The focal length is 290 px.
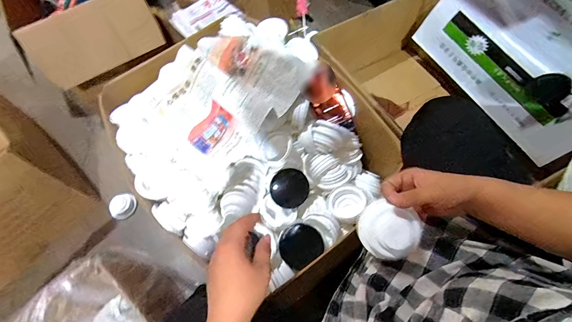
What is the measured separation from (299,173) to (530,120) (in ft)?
2.400

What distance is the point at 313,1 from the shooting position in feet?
4.812

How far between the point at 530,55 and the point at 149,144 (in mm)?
1074

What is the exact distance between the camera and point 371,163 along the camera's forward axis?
0.763m

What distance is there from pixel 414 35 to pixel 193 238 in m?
1.044

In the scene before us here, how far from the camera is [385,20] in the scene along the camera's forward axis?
116.4 centimetres

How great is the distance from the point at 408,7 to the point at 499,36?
0.316 metres

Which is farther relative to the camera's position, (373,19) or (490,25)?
(373,19)

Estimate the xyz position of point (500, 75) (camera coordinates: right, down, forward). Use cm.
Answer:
(66.7, -26.6, 92.8)

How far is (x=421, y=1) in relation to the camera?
1.035 m

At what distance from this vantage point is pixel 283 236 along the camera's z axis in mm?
596

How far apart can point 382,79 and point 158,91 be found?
103.8 centimetres

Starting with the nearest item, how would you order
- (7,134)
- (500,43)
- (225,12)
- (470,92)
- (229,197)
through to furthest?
(229,197) → (7,134) → (500,43) → (470,92) → (225,12)

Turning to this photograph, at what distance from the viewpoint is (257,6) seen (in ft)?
4.102

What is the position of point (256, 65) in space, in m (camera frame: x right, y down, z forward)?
(-0.068, -0.216, 0.659)

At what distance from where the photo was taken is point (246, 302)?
0.314m

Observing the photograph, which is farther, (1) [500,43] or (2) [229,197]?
(1) [500,43]

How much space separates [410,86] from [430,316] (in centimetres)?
111.0

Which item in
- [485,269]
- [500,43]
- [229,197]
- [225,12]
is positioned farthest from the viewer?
[225,12]

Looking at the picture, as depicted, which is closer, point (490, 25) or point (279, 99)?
point (279, 99)

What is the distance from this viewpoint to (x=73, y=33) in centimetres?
91.4

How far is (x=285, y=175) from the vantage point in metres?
0.664

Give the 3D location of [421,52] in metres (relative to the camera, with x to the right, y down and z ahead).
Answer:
(0.529, -0.424, 1.155)
